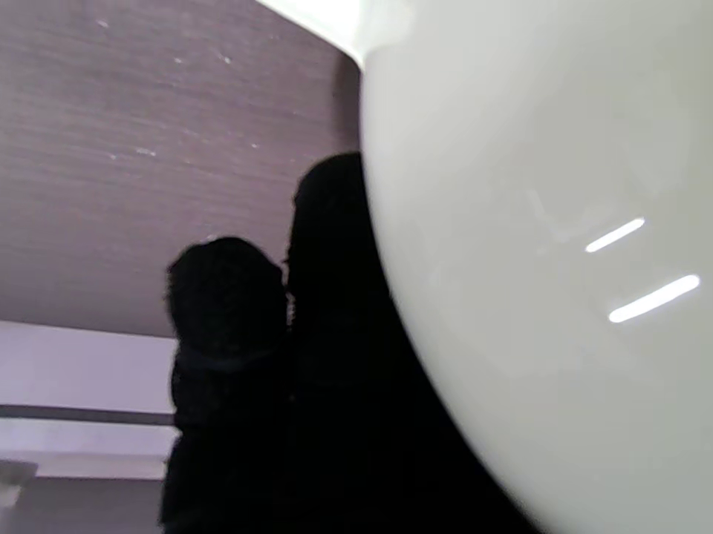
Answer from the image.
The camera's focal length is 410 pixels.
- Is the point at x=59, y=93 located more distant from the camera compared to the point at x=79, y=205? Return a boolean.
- False
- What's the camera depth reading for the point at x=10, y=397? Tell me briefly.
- Maybe 0.329 m.
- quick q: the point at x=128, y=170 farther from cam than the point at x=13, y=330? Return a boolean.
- False
